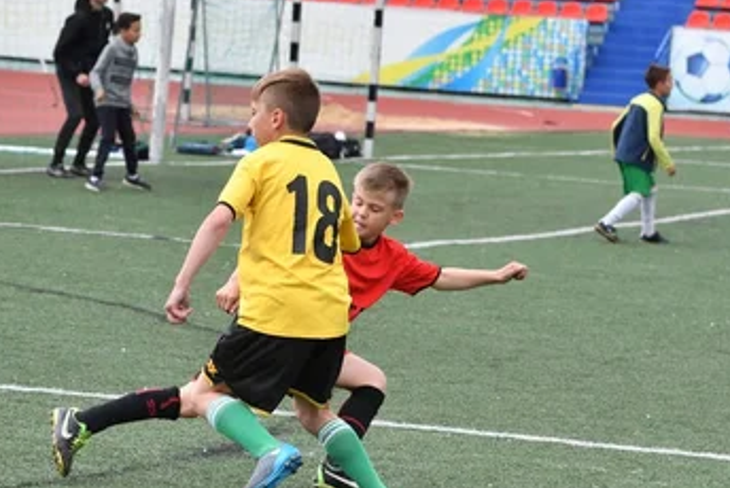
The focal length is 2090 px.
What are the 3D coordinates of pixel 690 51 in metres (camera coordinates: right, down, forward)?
(5.36, -3.16, 34.67)

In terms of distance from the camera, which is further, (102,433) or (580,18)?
(580,18)

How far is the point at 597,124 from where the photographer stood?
34.0 m

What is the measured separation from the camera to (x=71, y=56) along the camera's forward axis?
19.0 metres

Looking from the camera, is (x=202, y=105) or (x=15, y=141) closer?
(x=15, y=141)

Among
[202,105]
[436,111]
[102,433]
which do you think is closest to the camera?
[102,433]

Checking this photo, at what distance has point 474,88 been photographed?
3607 cm

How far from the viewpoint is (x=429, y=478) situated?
23.4 ft

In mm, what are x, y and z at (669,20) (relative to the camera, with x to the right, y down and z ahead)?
(5405, -3976, 37407)

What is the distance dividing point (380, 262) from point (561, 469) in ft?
3.70

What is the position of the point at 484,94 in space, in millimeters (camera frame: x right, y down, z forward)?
(2061, -2575, 36080)

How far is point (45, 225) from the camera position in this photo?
14.5m

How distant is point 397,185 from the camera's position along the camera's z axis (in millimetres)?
6765

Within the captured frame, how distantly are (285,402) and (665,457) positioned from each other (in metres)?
1.57

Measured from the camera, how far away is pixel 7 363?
8787 millimetres

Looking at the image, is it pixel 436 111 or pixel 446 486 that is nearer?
pixel 446 486

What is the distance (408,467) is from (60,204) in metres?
9.34

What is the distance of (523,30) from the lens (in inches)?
1411

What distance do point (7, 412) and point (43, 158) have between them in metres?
13.5

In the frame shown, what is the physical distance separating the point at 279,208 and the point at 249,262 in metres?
0.20

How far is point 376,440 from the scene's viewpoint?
777cm

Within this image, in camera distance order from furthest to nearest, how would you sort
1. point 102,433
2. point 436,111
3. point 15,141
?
1. point 436,111
2. point 15,141
3. point 102,433

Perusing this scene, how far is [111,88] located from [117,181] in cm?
119
